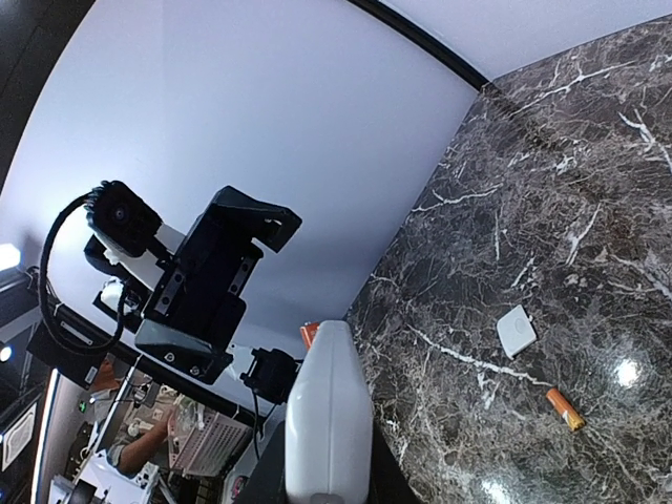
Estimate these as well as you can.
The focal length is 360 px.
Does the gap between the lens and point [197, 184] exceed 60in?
nope

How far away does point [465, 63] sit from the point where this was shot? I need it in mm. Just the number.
730

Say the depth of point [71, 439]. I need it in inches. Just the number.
168.2

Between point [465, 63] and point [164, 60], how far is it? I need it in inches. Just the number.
27.4

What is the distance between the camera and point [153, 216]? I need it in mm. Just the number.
234

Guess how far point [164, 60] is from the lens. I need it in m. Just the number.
0.674

